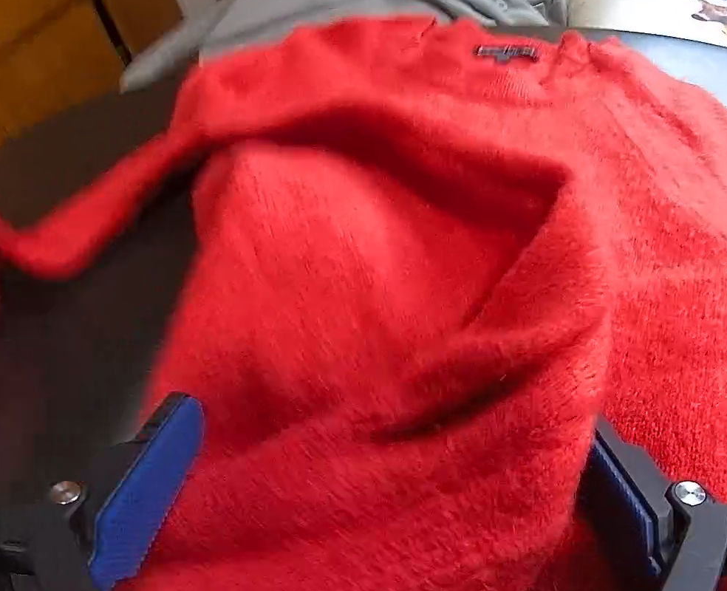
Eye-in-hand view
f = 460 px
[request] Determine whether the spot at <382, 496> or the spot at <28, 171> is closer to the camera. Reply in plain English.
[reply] Of the two, the spot at <382, 496> and the spot at <28, 171>, the one nearest the camera is the spot at <382, 496>.
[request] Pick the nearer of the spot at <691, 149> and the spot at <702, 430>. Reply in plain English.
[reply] Between the spot at <702, 430> and the spot at <691, 149>, the nearer to the camera turns out to be the spot at <702, 430>.
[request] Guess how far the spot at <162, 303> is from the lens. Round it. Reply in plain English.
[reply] The camera sees the spot at <162, 303> at a depth of 9 inches.
